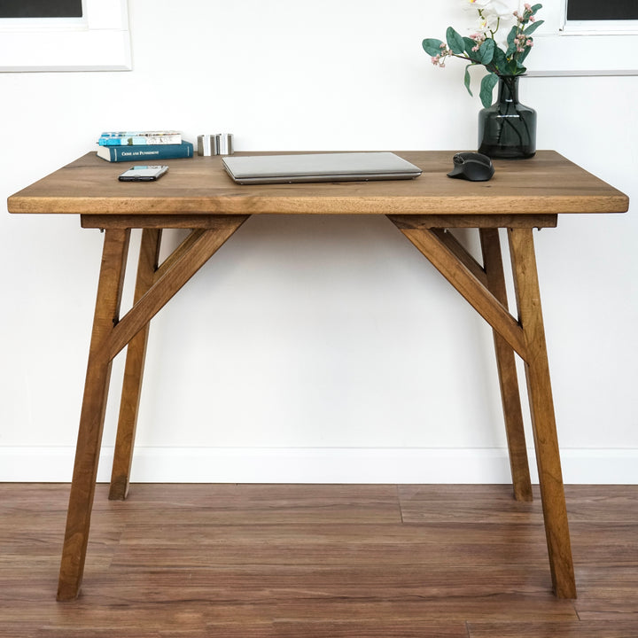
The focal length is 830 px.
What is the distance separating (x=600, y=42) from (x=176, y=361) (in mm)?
1219

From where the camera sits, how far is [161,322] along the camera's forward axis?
2.02 meters

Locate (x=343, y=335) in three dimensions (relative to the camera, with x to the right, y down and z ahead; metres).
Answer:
(0.06, 0.04, 2.03)

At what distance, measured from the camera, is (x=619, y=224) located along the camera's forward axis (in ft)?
6.41

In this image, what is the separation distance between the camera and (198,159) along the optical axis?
5.95 ft

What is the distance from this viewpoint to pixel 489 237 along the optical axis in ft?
6.07

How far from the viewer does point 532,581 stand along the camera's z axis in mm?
1678

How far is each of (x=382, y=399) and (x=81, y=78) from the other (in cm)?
103

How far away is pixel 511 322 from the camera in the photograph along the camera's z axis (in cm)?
153

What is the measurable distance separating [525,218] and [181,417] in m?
1.02

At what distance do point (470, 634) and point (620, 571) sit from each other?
39 centimetres

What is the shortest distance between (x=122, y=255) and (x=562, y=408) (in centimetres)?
116

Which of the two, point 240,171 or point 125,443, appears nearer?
point 240,171

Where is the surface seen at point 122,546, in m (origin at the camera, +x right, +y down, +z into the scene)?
(-0.43, 0.49, 1.81)

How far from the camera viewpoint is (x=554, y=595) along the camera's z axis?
1.64 meters

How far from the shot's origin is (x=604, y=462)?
207cm

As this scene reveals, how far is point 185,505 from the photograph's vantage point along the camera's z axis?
1981 millimetres

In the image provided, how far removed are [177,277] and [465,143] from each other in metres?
0.79

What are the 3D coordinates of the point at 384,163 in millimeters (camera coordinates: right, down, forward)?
(125, -299, 1604)

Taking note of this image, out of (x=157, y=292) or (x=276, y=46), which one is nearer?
(x=157, y=292)
